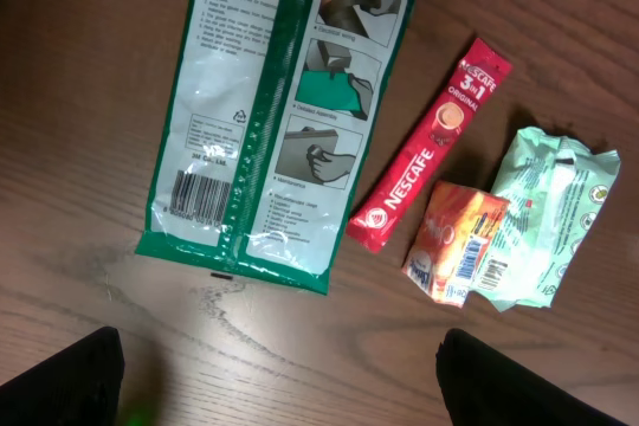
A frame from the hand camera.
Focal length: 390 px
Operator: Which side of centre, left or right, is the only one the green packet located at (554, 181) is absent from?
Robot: left
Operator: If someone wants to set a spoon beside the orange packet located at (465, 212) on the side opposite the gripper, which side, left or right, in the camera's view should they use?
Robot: right
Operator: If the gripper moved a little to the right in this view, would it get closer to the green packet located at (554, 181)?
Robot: yes
